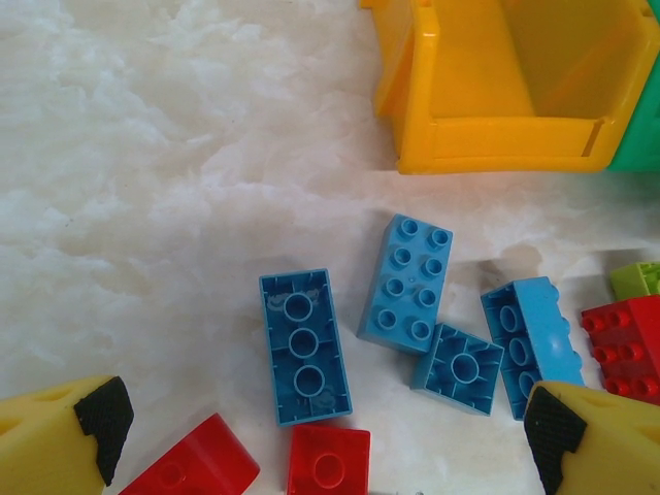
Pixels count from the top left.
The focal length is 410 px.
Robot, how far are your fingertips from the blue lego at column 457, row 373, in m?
0.115 metres.
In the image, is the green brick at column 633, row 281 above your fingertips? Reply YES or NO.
YES.
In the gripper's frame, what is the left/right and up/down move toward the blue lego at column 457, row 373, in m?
0.061 metres to the right, 0.062 metres down.
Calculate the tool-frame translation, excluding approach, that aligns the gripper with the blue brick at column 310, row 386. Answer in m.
0.007 metres to the left, 0.056 metres down.
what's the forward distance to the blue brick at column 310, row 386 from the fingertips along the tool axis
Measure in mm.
61 millimetres.
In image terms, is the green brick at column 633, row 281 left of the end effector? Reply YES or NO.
NO.
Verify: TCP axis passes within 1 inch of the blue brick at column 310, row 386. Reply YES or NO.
NO.
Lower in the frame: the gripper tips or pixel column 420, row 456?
Pixel column 420, row 456.
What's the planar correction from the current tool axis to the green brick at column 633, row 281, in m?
0.165 metres to the right, 0.037 metres down.
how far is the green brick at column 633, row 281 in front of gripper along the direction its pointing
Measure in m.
0.119 metres.
